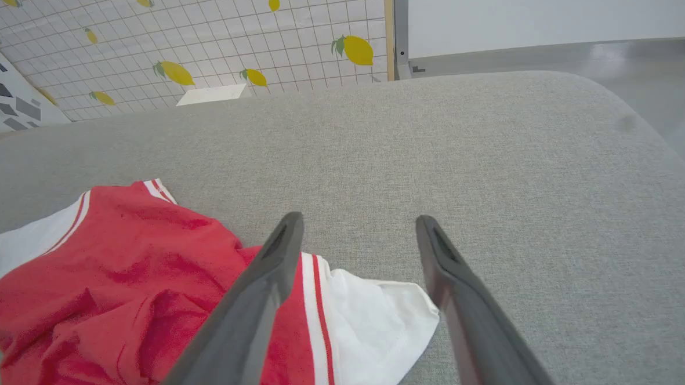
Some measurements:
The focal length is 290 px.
[request] In three-dimensional space, how far apart are pixel [228, 70] and pixel [108, 381], in inches?
[reply] 36.3 inches
[request] Tell me the distance between the camera and pixel [307, 205]. Measure in inches.
[reply] 10.5 inches
[request] Less than 3.3 inches between the lens and pixel [105, 298]? (yes/no)
[reply] no
[request] How far does pixel [226, 111] lie from the point of view of this shot, in inches?
[reply] 16.4 inches
[request] Is pixel [228, 70] in excess of 20 inches from the lens? (yes/no)
[reply] yes
[request] How far away from the viewer does pixel [311, 41] sit, in inches?
[reply] 32.6 inches
